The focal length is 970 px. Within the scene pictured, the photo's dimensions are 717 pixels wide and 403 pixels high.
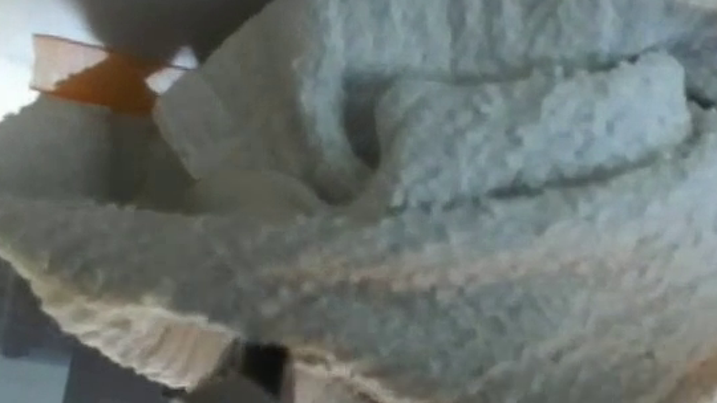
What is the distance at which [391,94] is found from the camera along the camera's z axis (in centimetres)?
12.8

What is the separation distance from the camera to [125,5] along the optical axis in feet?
0.533

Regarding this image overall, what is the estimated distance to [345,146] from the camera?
0.134 meters

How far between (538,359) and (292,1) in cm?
5.9

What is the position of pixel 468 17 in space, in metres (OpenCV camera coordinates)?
(0.015, -0.024, 0.130)

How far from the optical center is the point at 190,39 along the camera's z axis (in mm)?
171

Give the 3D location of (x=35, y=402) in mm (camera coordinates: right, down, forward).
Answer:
(-1154, 720, 3480)

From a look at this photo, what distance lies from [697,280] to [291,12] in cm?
6.7

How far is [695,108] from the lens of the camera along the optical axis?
0.136 metres

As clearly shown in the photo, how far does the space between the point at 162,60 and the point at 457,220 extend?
82 millimetres

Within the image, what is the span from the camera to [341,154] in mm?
133

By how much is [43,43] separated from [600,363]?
117mm

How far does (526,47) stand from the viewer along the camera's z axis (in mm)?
129

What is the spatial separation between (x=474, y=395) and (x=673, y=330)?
1.18 inches

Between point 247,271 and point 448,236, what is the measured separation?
2.7cm

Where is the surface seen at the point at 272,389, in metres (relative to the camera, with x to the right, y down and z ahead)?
(-0.012, 0.026, 0.132)

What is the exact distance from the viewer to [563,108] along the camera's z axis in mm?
125

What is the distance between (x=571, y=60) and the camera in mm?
128
